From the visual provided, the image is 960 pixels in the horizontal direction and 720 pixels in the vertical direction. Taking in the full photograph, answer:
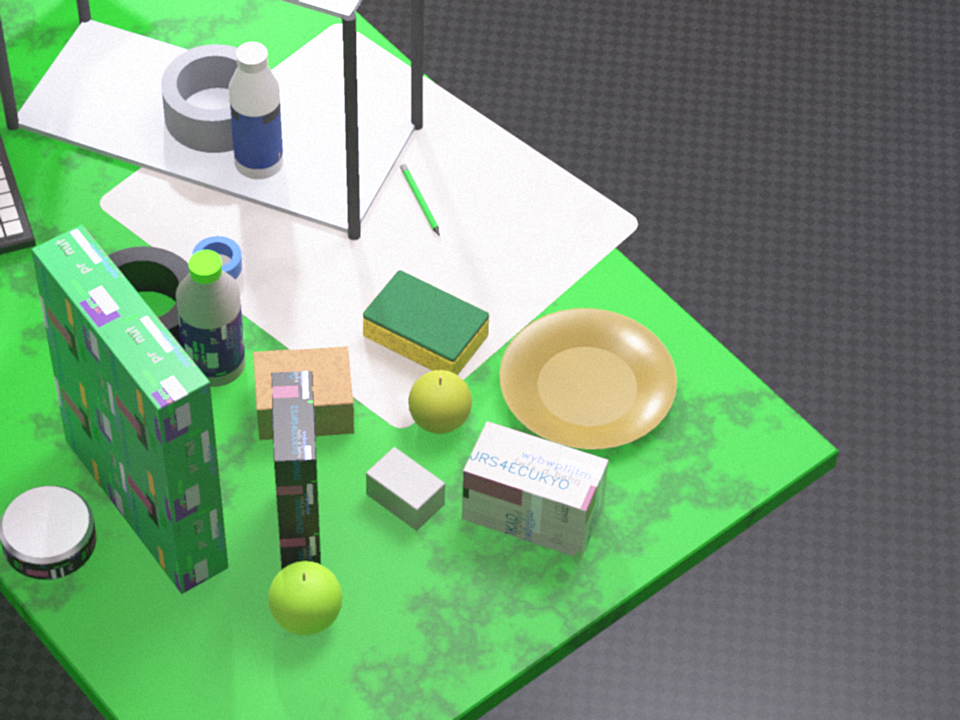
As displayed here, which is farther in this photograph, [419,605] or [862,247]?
[862,247]

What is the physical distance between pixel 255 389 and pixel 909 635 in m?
1.000

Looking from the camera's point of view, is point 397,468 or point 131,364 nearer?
point 131,364

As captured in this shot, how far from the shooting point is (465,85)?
11.530ft

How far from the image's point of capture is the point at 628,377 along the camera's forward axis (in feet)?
7.950

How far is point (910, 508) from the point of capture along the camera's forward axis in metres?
3.092

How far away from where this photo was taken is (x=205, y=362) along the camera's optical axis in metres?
2.380

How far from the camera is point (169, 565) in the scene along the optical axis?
88.68 inches

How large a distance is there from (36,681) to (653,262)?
98.2cm

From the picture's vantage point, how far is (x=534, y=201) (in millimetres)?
2563

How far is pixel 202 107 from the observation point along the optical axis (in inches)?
103.25

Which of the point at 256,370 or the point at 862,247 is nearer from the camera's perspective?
the point at 256,370

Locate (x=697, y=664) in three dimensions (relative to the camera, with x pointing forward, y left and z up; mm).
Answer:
(2949, -254, -355)

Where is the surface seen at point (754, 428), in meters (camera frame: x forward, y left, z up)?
(2.394, -0.260, -0.065)

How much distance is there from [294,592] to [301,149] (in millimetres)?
571

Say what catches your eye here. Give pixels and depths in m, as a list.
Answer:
- bottle [211,319]: 2.329 m

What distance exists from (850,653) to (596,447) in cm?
73.9

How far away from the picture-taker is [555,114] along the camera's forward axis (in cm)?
348.4
